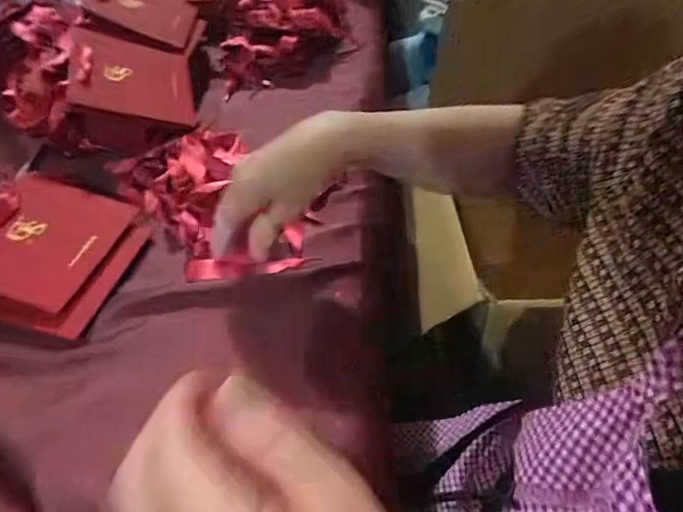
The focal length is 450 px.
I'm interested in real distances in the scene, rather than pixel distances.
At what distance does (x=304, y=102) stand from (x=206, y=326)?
1.384ft

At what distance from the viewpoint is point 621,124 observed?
297 mm

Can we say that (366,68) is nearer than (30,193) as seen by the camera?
No

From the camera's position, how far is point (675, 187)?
25.7 cm

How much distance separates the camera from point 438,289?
2.220ft

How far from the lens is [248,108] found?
676 mm

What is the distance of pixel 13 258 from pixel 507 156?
1.601 ft

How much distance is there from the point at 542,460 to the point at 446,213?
0.386 m

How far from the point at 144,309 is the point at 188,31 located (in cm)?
51.7

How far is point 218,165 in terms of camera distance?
0.511 m

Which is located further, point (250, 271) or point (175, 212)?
point (175, 212)

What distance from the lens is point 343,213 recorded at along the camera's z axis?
0.490 metres

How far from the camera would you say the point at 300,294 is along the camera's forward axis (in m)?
0.431

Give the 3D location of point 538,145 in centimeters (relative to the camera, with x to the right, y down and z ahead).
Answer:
(15.5, -8.8, 37.4)

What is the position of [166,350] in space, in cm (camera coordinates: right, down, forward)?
(-15.9, 8.6, 39.8)

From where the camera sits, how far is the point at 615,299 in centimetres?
28.7

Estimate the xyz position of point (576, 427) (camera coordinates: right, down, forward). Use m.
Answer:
(0.133, 0.098, 0.269)

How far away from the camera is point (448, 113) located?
16.12 inches

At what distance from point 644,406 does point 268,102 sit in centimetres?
60.1

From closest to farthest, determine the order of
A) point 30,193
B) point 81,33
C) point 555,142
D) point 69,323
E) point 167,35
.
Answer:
point 555,142
point 69,323
point 30,193
point 81,33
point 167,35

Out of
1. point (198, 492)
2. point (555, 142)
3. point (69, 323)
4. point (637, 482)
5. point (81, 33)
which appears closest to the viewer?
point (198, 492)

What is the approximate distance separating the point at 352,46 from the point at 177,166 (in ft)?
1.249
